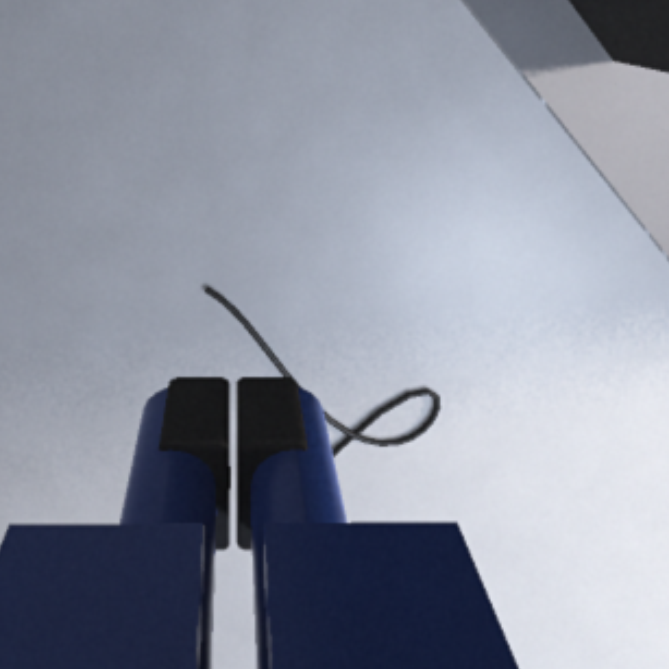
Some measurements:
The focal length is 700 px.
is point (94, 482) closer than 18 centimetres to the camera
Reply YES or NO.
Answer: NO.
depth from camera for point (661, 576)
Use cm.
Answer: Close to 52.3 centimetres.
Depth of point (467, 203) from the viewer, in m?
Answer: I'd estimate 0.372 metres.
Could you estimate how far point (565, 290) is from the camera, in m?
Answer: Depth: 0.406 metres.
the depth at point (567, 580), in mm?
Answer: About 513 millimetres from the camera.
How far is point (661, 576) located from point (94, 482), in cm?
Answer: They're about 38.4 centimetres apart.
